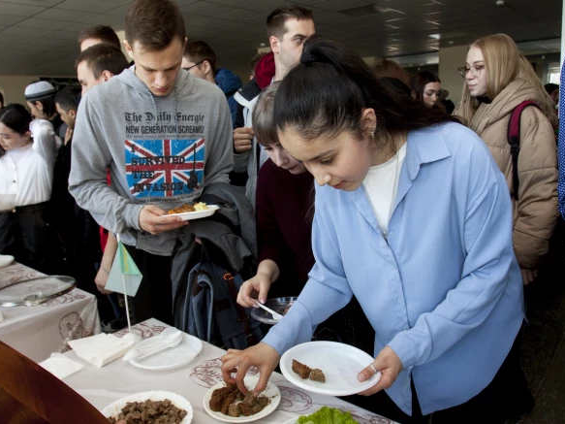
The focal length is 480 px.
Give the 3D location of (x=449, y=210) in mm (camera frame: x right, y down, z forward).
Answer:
(379, -4, 1095)

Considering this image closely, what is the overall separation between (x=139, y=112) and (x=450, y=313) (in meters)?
1.32

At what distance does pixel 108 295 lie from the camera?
2.50 meters

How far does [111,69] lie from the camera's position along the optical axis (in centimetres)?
240

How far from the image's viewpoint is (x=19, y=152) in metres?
3.24

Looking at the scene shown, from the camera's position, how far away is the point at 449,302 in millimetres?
1080

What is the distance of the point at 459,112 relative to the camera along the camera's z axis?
2.76 meters

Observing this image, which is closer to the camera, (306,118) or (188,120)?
(306,118)

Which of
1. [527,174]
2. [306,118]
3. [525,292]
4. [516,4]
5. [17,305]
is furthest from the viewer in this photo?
[516,4]

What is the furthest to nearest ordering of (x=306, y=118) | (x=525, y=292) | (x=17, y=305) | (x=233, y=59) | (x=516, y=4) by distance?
1. (x=233, y=59)
2. (x=516, y=4)
3. (x=525, y=292)
4. (x=17, y=305)
5. (x=306, y=118)

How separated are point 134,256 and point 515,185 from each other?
5.44 feet

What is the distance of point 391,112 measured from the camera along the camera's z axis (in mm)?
1115

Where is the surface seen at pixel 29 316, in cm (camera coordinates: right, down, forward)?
(-85, 35, 161)

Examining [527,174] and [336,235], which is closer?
[336,235]

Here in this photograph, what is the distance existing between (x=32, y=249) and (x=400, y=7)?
7441mm

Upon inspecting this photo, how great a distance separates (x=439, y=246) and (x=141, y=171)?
1.17 m

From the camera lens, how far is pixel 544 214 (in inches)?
80.5

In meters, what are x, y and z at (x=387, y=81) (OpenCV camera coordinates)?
(0.27, -0.33, 1.23)

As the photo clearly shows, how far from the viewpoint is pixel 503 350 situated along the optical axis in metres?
1.20

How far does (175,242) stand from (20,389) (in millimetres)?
1334

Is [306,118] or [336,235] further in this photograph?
[336,235]

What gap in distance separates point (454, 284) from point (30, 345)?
138 cm

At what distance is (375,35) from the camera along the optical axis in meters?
10.9
